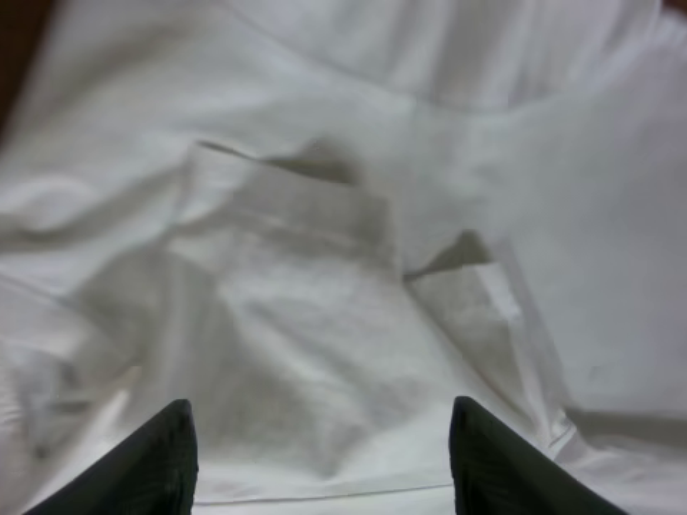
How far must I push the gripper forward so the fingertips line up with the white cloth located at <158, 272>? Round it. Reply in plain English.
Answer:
Along the gripper's pointing direction, the white cloth located at <158, 272> lies ahead of the fingertips by 8 centimeters.
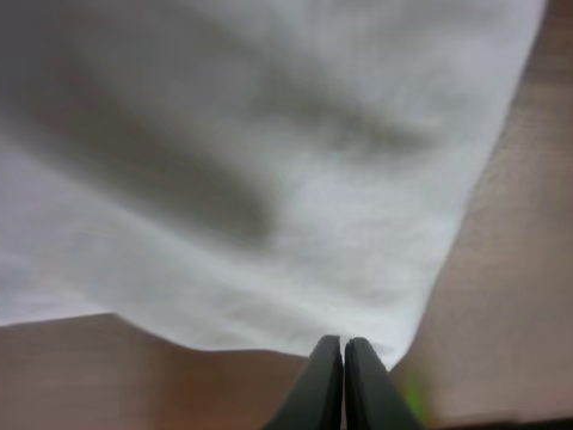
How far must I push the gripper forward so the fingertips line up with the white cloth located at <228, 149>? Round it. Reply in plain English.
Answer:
Along the gripper's pointing direction, the white cloth located at <228, 149> lies ahead of the fingertips by 6 centimeters.
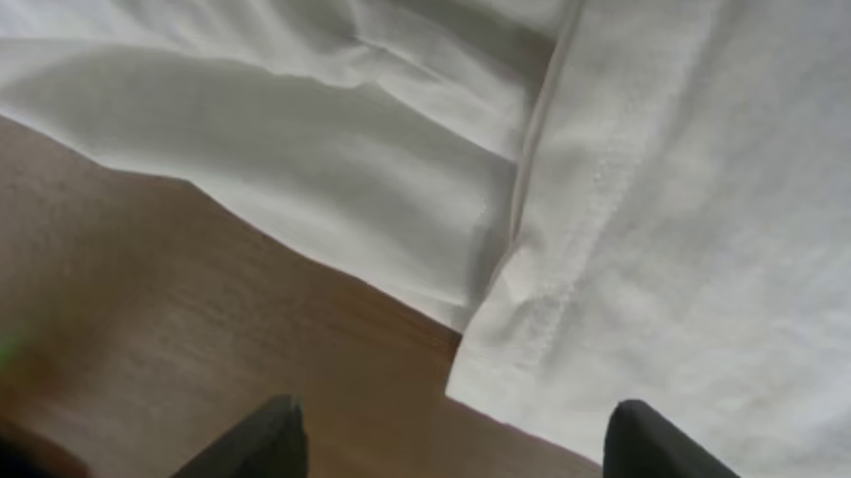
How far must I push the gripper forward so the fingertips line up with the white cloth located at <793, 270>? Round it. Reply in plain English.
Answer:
Along the gripper's pointing direction, the white cloth located at <793, 270> lies ahead of the fingertips by 5 centimeters.
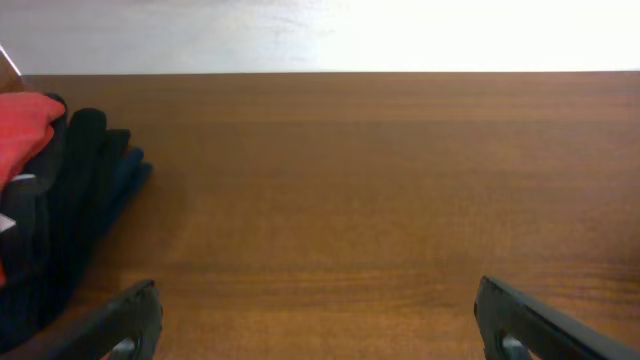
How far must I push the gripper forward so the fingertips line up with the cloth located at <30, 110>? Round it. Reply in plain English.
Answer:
Along the gripper's pointing direction, the cloth located at <30, 110> lies ahead of the fingertips by 23 centimeters.
